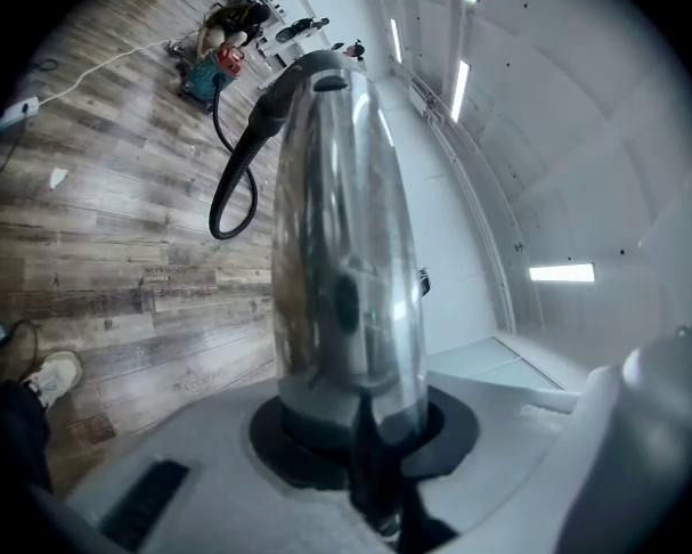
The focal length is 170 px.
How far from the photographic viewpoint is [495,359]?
208.2cm

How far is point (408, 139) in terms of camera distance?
3481mm

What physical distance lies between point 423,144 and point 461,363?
15.898 feet

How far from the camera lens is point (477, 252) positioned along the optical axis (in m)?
3.066

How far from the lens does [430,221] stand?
11.119 feet

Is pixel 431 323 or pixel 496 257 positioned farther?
pixel 431 323

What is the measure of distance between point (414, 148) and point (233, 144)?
4031 mm

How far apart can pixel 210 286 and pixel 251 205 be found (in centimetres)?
72.7

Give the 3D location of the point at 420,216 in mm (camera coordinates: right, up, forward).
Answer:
(1595, 1335, 3456)

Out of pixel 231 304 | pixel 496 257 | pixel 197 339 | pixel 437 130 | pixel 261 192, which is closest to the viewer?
pixel 197 339

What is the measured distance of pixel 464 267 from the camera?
124.23 inches

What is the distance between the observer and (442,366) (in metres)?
2.606

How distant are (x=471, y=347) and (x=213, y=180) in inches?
171.70

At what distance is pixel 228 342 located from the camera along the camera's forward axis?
29.25 inches

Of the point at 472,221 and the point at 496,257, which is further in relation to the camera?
the point at 472,221

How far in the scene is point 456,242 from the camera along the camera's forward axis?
10.536 ft

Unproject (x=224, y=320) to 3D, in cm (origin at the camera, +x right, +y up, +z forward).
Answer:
(-61.5, -21.7, 76.2)

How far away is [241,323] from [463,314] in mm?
3828

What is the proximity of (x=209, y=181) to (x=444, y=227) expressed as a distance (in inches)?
151.37

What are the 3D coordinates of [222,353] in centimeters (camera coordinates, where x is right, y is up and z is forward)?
(-59.1, -36.3, 69.2)

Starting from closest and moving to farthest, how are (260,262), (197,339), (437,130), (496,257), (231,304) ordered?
1. (197,339)
2. (231,304)
3. (260,262)
4. (496,257)
5. (437,130)

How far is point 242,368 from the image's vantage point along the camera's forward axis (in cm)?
75.5
